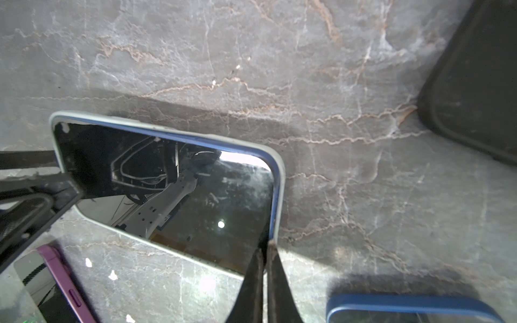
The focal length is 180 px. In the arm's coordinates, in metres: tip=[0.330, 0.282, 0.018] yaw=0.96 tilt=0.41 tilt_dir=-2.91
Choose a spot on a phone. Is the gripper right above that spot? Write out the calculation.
Phone: at (60, 305)
Spot straight below the gripper: (270, 242)
Error right in the image ≈ -0.201 m
Error up in the image ≈ -0.096 m
Image right, in the arm's axes = (cos(yaw), sin(yaw)) = (cos(0.96), sin(0.96)) = (0.574, 0.819)
Image up, in the arm's axes = (-sin(yaw), cos(yaw)) = (-0.819, 0.574)
Move = error right × image right + error up × image up = -0.201 × (0.574, 0.819) + (-0.096) × (-0.819, 0.574) = (-0.037, -0.220) m
Goal = tip + move = (0.330, 0.282) + (-0.037, -0.220) = (0.293, 0.062) m
Length of the move = √((-0.037)² + (-0.220)²) = 0.223 m
Lined up (within 0.02 m)? 0.223 ≥ 0.02, so no
